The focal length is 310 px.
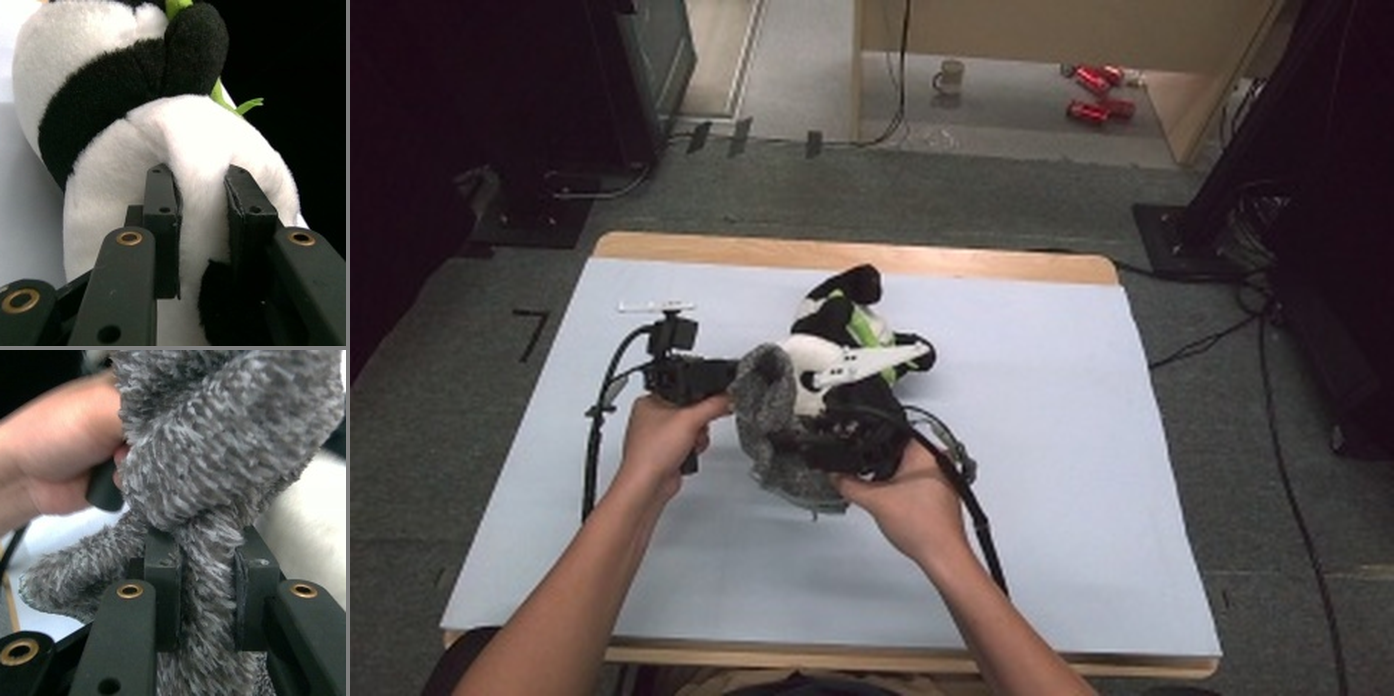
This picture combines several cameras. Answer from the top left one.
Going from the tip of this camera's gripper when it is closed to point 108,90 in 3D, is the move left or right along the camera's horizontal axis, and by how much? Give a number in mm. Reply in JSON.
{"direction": "left", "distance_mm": 33}

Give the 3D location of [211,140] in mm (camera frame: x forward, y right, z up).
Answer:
(106, 13, 11)

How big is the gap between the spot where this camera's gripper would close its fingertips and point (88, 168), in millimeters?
40

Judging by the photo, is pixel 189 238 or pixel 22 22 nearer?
pixel 189 238

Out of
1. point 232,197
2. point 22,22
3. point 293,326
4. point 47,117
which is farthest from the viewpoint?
point 22,22

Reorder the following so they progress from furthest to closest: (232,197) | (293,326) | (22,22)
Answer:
(22,22) > (232,197) > (293,326)

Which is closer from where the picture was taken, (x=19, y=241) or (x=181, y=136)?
(x=181, y=136)

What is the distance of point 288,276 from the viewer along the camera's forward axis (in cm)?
6.2

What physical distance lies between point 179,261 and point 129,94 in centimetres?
6.8

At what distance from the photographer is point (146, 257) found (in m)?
0.064

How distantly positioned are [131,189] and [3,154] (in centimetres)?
13.2

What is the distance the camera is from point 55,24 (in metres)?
0.136

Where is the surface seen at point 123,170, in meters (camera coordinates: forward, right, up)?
(0.108, -0.017, 0.001)

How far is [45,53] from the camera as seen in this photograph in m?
0.132

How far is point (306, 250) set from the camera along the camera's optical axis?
0.220 ft

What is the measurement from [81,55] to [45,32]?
0.097 feet

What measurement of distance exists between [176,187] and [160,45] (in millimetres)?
74

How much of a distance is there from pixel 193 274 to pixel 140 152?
42 mm

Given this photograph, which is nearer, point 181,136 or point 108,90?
point 181,136

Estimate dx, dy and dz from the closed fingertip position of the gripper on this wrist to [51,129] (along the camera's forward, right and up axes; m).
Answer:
(0.022, -0.061, 0.027)

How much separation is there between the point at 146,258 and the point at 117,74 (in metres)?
0.081

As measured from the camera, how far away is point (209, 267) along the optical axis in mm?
92

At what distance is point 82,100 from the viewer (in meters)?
0.124

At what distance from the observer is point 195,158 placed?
0.315 feet

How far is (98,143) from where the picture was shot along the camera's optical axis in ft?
0.373

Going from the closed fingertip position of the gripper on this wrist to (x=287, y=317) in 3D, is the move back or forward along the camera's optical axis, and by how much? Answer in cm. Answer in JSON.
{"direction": "back", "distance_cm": 4.7}

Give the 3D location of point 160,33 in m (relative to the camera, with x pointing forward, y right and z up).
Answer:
(0.138, -0.005, 0.062)
